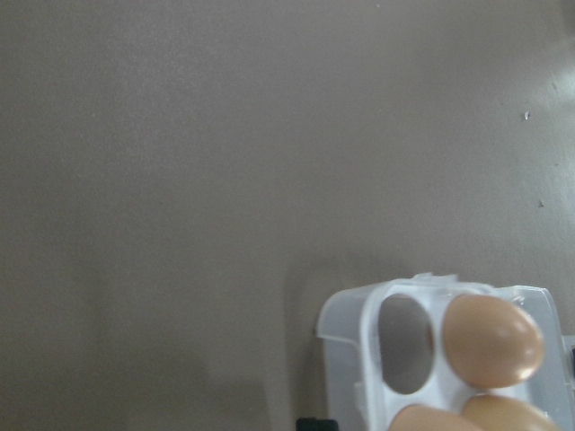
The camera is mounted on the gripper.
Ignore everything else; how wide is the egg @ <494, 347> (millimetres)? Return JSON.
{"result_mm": 42}

